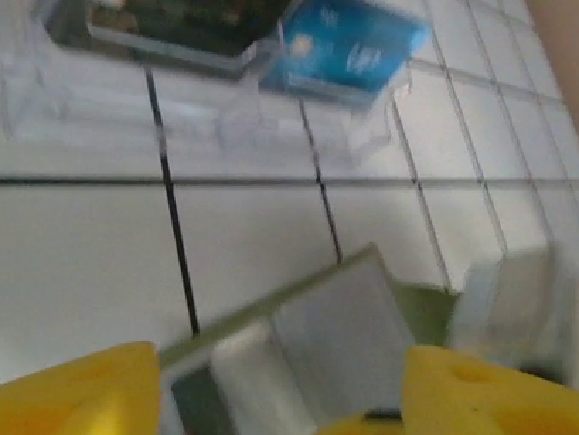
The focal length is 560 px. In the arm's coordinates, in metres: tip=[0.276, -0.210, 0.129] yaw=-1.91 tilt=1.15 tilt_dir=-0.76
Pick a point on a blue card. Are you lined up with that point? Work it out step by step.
Blue card: at (344, 53)
Going straight down, the gripper lands at: (13, 422)
Offset right in the image ≈ 0.099 m
Offset up in the image ≈ 0.167 m
Image right, in the arm's axes = (cos(yaw), sin(yaw)) = (cos(-1.91), sin(-1.91)) = (-0.333, -0.943)
Image up, in the arm's axes = (-sin(yaw), cos(yaw)) = (0.943, -0.333)
Move = offset right * image right + offset up * image up = 0.099 * (-0.333, -0.943) + 0.167 * (0.943, -0.333) = (0.125, -0.149) m
Target = tip + move = (0.276, -0.210) + (0.125, -0.149) = (0.401, -0.359) m
Length of the move = sqrt(0.125^2 + (-0.149)^2) = 0.194 m
Lined up (within 0.02 m)? 0.194 >= 0.02, so no
